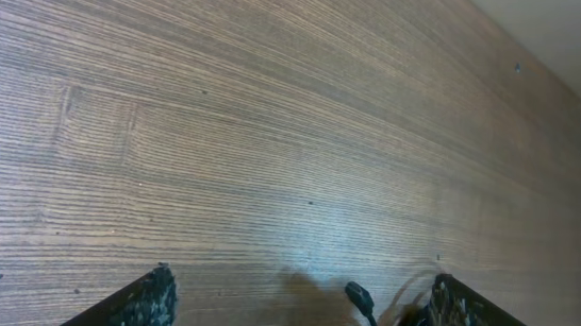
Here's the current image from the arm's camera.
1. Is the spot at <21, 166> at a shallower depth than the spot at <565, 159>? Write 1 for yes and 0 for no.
1
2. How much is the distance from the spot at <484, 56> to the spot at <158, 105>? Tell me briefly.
About 480 millimeters.
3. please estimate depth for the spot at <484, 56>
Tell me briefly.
Depth: 503 millimeters.
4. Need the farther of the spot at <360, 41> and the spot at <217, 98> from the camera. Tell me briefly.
The spot at <360, 41>, I'd say.
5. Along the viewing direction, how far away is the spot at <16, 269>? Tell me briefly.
189 millimeters.
